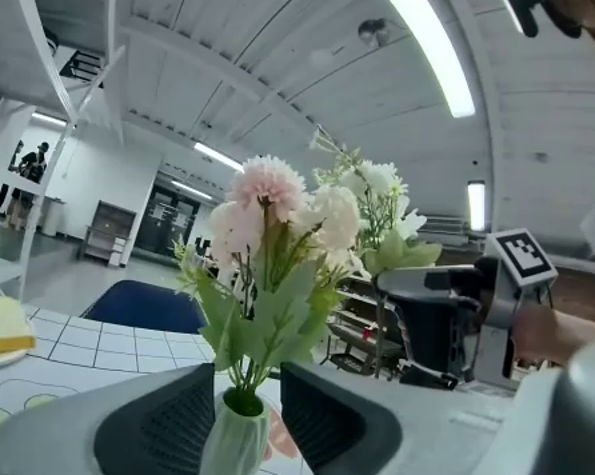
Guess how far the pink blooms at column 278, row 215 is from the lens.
~0.13 m

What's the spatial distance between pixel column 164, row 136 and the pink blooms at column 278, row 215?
~4.14 m

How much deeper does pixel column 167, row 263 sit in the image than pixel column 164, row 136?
~1.42 m

